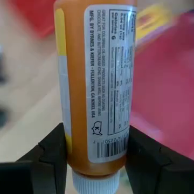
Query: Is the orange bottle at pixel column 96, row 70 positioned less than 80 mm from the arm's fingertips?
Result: yep
